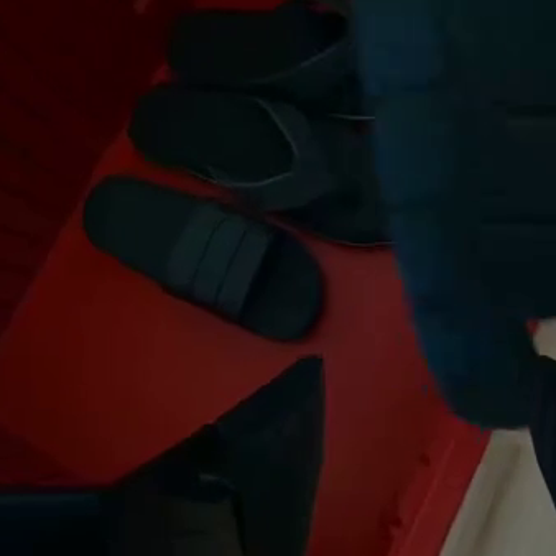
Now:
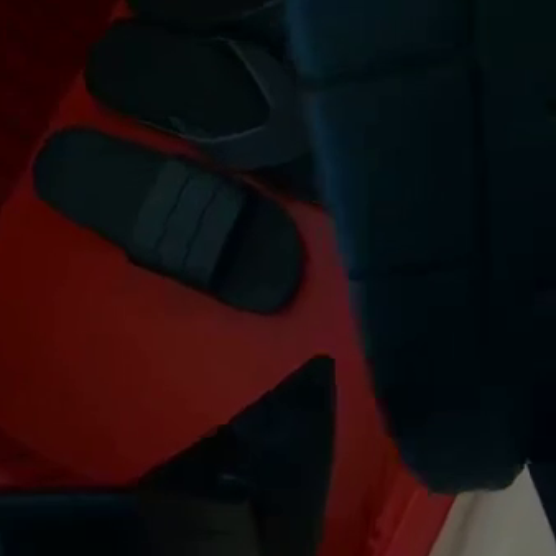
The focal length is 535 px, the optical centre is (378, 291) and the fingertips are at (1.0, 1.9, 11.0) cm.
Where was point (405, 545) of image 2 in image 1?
[426, 526]
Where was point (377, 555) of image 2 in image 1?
[397, 542]
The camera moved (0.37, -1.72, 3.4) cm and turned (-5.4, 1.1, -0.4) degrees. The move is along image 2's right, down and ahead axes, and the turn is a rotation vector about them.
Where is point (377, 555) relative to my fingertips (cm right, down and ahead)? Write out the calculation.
In image 1: (397, 542)
Lens distortion: small
Corrected for the turn = (397, 542) rotated by (5.4, -1.1, 0.4) degrees = (385, 483)
Disparity in y = 483 - 555 = -72 px
Pixels from centre = 483 - 291 = 192 px
Depth = (focal length * move down - pixels from centre * move ahead) / disparity = (535 * (-1.72) - 192 * 3.4) / (-72) = (-920.2 - 652.8) / (-72) = -1573 / (-72) = 21.8 cm
Right of the camera = (x - centre x) * depth / focal length = (377 - 378) * 21.8 / 535 = 0.0 cm
Down from the camera = (y - centre y) * depth / focal length = (555 - 291) * 21.8 / 535 = 10.8 cm
From the fingertips = (right, down, depth) - fingertips = (0.0, 10.8, 21.8) - (1.0, 1.9, 11.0) = (-1.0, 8.9, 10.8) cm
Between the fingers? no
